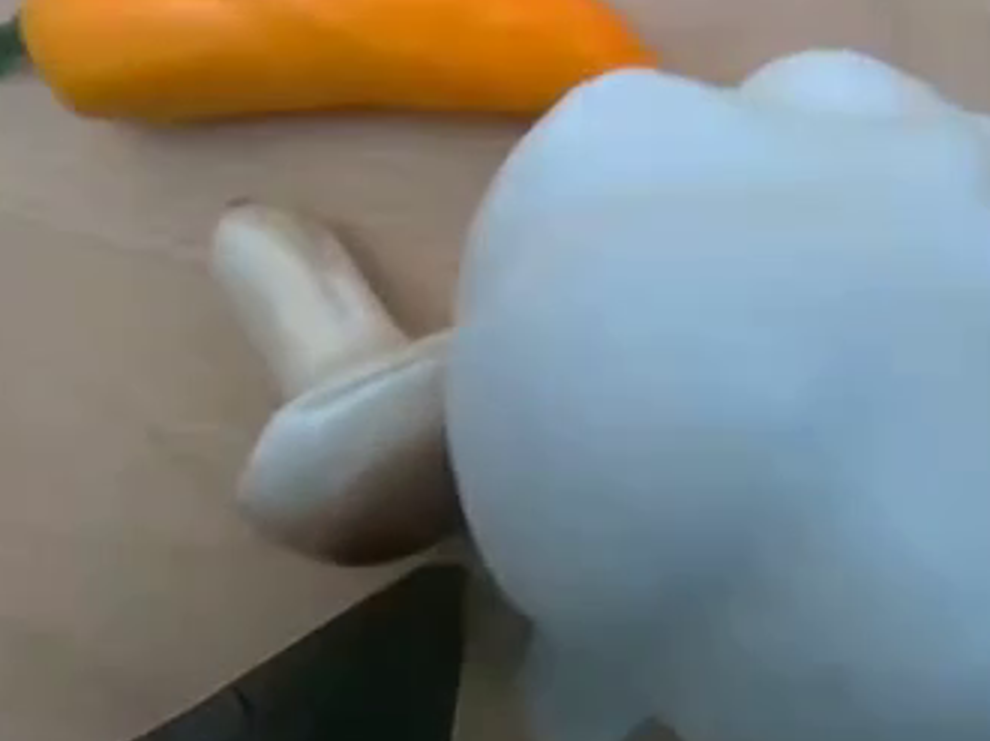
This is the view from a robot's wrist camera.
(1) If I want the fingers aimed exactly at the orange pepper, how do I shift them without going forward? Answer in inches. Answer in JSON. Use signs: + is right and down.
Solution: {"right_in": -1.4, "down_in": -2.4}
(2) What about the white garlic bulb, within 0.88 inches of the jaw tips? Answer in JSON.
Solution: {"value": false}
